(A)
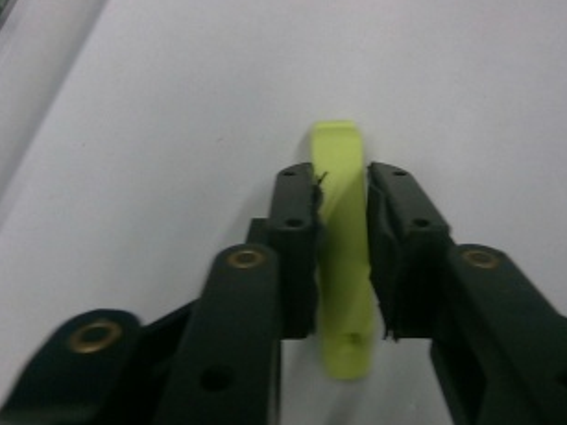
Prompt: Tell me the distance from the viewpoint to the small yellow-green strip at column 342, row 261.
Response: Roughly 9.1 cm from the viewpoint.

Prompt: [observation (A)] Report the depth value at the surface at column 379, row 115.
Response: 11.2 cm, roughly.

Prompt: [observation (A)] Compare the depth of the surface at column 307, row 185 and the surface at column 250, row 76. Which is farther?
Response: That's the surface at column 250, row 76.

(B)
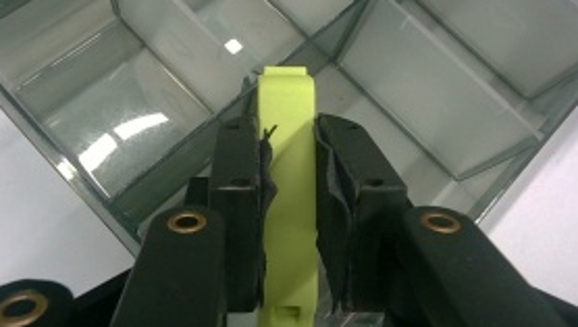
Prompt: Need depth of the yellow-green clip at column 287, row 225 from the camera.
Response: 9.3 cm or so.

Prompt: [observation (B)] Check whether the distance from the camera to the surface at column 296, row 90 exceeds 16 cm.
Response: nope

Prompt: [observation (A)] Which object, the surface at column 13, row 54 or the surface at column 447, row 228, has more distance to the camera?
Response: the surface at column 13, row 54

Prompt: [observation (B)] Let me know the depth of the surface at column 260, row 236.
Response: It's 8.0 cm away.

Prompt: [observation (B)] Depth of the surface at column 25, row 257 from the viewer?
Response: 12.8 cm.

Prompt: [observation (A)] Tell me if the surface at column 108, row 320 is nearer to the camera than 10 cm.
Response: yep

